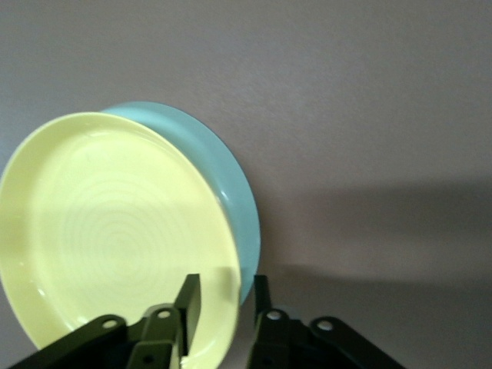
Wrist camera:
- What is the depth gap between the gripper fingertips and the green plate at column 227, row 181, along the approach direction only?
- 2.7 centimeters
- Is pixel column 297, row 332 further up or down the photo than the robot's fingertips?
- down
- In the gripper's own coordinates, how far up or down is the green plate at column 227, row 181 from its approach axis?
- up: 6.0 centimeters
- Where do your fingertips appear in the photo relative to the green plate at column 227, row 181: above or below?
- below
